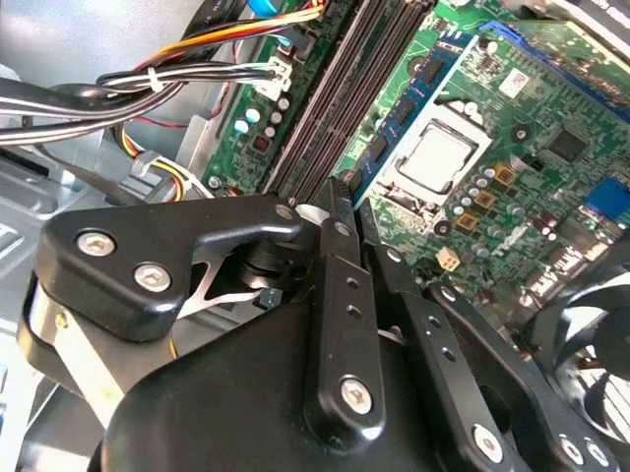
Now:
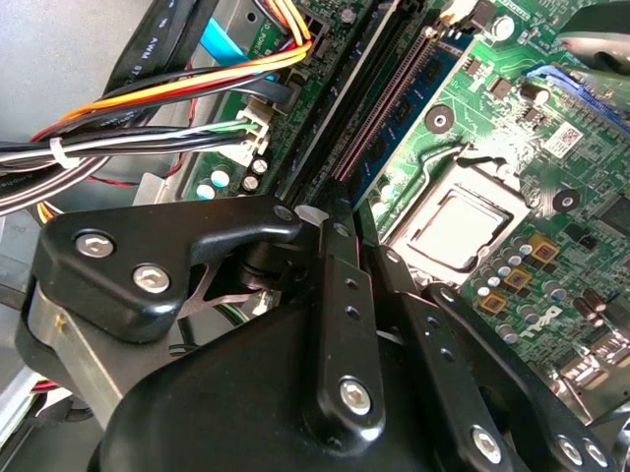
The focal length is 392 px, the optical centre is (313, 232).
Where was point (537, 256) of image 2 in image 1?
[500, 179]
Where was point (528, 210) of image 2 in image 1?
[490, 141]
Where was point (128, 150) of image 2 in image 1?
[198, 77]
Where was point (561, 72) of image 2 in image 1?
[504, 26]
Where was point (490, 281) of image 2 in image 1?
[463, 201]
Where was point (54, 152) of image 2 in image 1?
[150, 77]
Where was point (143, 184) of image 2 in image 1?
[191, 126]
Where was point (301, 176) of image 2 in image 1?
[314, 112]
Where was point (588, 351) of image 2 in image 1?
[548, 268]
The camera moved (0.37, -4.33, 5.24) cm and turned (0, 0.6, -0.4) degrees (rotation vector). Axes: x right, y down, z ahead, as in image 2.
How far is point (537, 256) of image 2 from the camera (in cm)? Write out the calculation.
In image 1: (500, 179)
Lens distortion: small
Corrected for the turn = (500, 179) rotated by (0, -0.6, 0.4) degrees = (495, 181)
Shift in y = 181 - 256 = -75 px
Pixels from centre = 181 - 232 = -51 px
Depth = (focal length * move down - pixels from centre * move ahead) / shift = (392 * (-4.33) - (-51) * 5.24) / (-75) = (-1697.36 - (-267.24)) / (-75) = -1430.12 / (-75) = 19.1 cm
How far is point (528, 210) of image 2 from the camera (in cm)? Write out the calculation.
In image 1: (490, 141)
Lens distortion: small
Corrected for the turn = (490, 141) rotated by (0, -0.6, 0.4) degrees = (486, 143)
Shift in y = 143 - 210 = -67 px
Pixels from centre = 143 - 232 = -89 px
Depth = (focal length * move down - pixels from centre * move ahead) / shift = (392 * (-4.33) - (-89) * 5.24) / (-67) = (-1697.36 - (-466.36)) / (-67) = -1231 / (-67) = 18.4 cm
